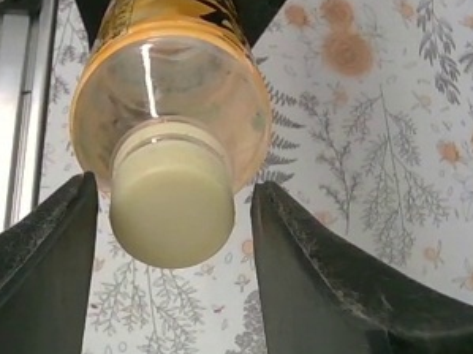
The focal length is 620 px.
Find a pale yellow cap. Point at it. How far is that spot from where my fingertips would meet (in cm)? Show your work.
Where the fingertips would meet: pixel (172, 193), depth ≈ 14.9 cm
Pale yellow cap: pixel (171, 193), depth ≈ 14.2 cm
Forward = object depth - fingertip depth = 14.2 - 14.9 = -0.7 cm
Right of the fingertips ≈ 0.0 cm
Down from the fingertips ≈ -0.1 cm
Total distance = √(forward² + right² + down²) = √((-0.7)² + 0.0² + (-0.1)²) = 0.7 cm
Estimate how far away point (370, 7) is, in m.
0.57
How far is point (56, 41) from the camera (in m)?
0.52
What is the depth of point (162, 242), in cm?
14.8
